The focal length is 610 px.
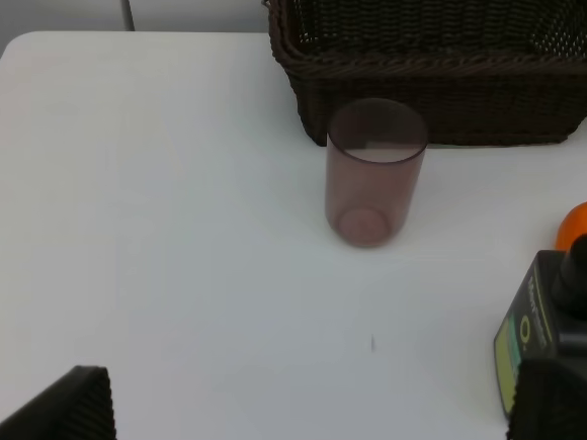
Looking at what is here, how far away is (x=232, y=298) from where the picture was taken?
43.9 cm

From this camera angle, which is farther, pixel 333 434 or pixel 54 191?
pixel 54 191

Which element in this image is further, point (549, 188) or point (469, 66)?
point (549, 188)

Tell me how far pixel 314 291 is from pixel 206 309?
0.255ft

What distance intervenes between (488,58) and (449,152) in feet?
0.331

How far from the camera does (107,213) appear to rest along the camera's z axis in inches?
19.24

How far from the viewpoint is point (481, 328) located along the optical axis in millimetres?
427

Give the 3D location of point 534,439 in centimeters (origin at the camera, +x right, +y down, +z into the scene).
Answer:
(4.4, 4.0, 11.2)

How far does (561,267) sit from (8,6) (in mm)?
605

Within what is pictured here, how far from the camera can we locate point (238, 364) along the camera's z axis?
405mm

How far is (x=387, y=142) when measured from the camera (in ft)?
1.406

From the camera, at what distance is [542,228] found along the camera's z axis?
489 mm

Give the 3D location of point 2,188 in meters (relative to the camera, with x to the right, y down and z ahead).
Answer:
(-0.236, -0.025, 0.504)

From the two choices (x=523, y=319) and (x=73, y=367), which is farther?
(x=73, y=367)

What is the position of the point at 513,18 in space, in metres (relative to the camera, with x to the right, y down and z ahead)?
(0.218, -0.199, 0.617)

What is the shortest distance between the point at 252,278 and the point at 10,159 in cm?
24.1

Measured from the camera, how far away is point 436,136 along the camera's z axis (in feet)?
1.757

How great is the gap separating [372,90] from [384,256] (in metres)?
0.129

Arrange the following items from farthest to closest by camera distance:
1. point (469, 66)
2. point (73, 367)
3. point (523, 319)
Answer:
point (469, 66) > point (73, 367) > point (523, 319)

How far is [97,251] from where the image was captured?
1.523ft

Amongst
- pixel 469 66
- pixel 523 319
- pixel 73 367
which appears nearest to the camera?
pixel 523 319

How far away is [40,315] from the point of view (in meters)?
0.427

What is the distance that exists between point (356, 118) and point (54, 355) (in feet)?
0.848
